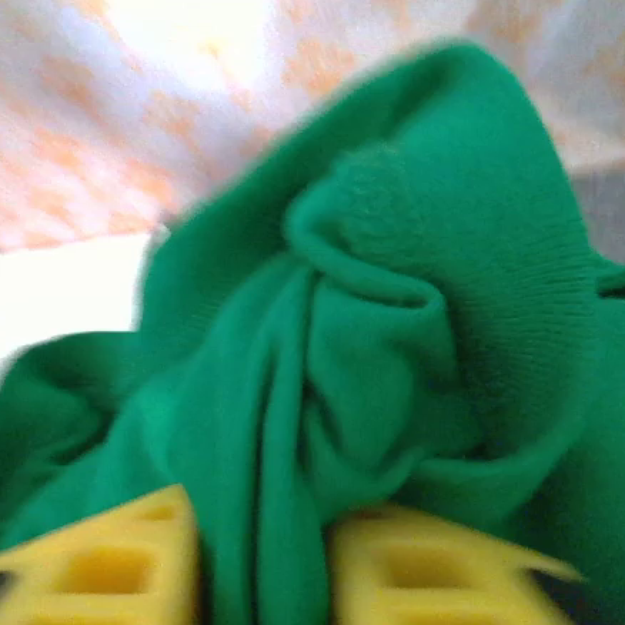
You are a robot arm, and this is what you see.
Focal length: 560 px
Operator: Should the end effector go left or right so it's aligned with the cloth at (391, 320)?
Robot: right
